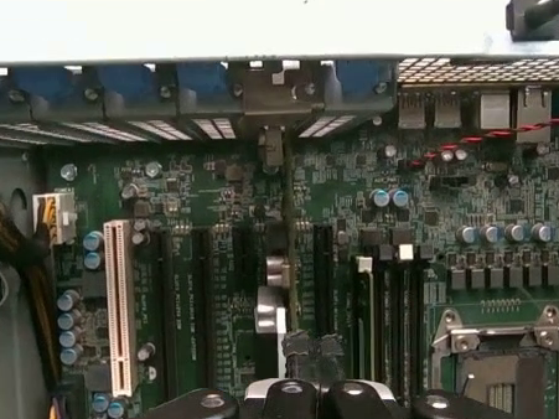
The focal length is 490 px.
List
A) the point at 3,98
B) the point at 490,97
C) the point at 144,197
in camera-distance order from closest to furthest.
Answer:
the point at 3,98
the point at 490,97
the point at 144,197

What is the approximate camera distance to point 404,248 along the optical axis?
9.30 inches

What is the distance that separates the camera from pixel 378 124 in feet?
0.810

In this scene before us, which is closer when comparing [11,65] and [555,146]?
[11,65]

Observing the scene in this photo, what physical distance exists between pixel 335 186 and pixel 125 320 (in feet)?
0.403

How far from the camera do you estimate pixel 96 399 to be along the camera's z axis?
0.245 metres

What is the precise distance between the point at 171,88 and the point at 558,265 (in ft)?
0.726

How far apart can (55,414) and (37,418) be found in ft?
0.076

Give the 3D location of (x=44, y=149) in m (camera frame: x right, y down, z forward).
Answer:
(-0.117, -0.030, 0.241)

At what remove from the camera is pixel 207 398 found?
0.104 meters

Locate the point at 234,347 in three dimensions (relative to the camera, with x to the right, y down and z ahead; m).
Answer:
(-0.023, 0.072, 0.254)

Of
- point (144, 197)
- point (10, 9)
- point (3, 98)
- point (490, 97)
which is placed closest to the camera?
point (10, 9)

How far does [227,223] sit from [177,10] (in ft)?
0.525

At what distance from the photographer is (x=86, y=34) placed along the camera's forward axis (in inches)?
3.78

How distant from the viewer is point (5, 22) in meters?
0.095

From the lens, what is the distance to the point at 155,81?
0.134 meters

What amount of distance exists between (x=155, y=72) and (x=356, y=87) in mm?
55

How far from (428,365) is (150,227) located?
0.532ft

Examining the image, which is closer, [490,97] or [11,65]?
[11,65]

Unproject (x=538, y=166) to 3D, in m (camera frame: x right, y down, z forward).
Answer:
(0.137, -0.023, 0.256)

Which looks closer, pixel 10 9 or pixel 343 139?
pixel 10 9

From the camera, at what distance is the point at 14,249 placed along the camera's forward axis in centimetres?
18.0

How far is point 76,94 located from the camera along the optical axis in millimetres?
135
